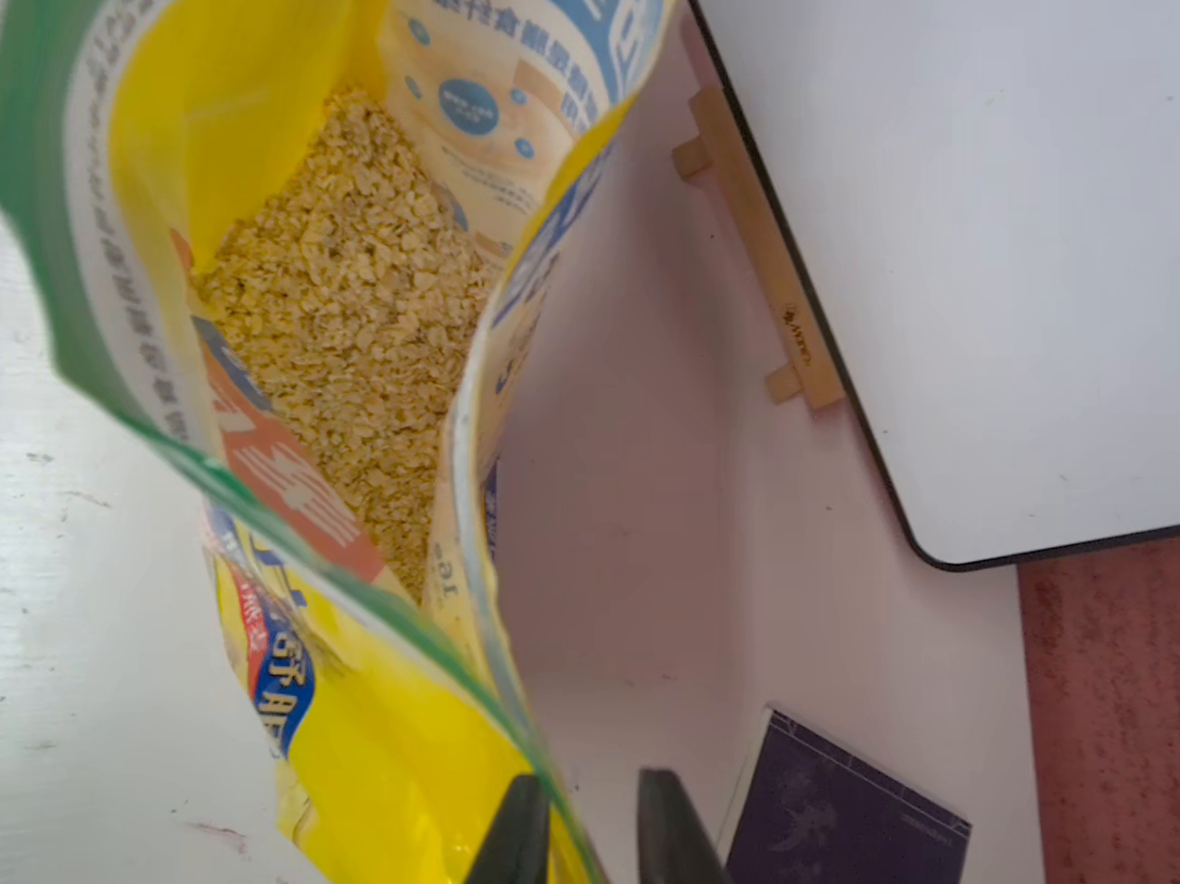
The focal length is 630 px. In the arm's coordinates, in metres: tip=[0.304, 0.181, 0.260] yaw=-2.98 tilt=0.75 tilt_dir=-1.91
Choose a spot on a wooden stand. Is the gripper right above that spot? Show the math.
Wooden stand: pixel (716, 151)
Going straight down, the gripper lands at: (389, 643)
Offset right in the image ≈ 0.165 m
Offset up in the image ≈ 0.266 m
Image right, in the arm's axes = (cos(yaw), sin(yaw)) = (cos(-2.98), sin(-2.98)) = (-0.987, -0.161)
Image up, in the arm's axes = (-sin(yaw), cos(yaw)) = (0.161, -0.987)
Move = offset right × image right + offset up × image up = 0.165 × (-0.987, -0.161) + 0.266 × (0.161, -0.987) = (-0.120, -0.289) m
Goal = tip + move = (0.304, 0.181) + (-0.120, -0.289) = (0.184, -0.108) m
Distance to move = √((-0.120)² + (-0.289)²) = 0.313 m
Lined up (within 0.02 m)? 0.313 ≥ 0.02, so no
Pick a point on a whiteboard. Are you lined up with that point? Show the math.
Whiteboard: pixel (1118, 135)
Going straight down, the gripper lands at: (389, 643)
Offset right in the image ≈ 0.284 m
Offset up in the image ≈ 0.220 m
Image right, in the arm's axes = (cos(yaw), sin(yaw)) = (cos(-2.98), sin(-2.98)) = (-0.987, -0.161)
Image up, in the arm's axes = (-sin(yaw), cos(yaw)) = (0.161, -0.987)
Move = offset right × image right + offset up × image up = 0.284 × (-0.987, -0.161) + 0.220 × (0.161, -0.987) = (-0.245, -0.263) m
Goal = tip + move = (0.304, 0.181) + (-0.245, -0.263) = (0.059, -0.082) m
Distance to move = √((-0.245)² + (-0.263)²) = 0.359 m
Lined up (within 0.02 m)? 0.359 ≥ 0.02, so no
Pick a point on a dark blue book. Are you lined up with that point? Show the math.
Dark blue book: pixel (846, 853)
Going straight down, the gripper lands at: (389, 643)
Offset right in the image ≈ 0.284 m
Offset up in the image ≈ -0.127 m
Image right, in the arm's axes = (cos(yaw), sin(yaw)) = (cos(-2.98), sin(-2.98)) = (-0.987, -0.161)
Image up, in the arm's axes = (-sin(yaw), cos(yaw)) = (0.161, -0.987)
Move = offset right × image right + offset up × image up = 0.284 × (-0.987, -0.161) + (-0.127) × (0.161, -0.987) = (-0.301, 0.080) m
Goal = tip + move = (0.304, 0.181) + (-0.301, 0.080) = (0.003, 0.261) m
Distance to move = √((-0.301)² + 0.080²) = 0.311 m
Lined up (within 0.02 m)? 0.311 ≥ 0.02, so no
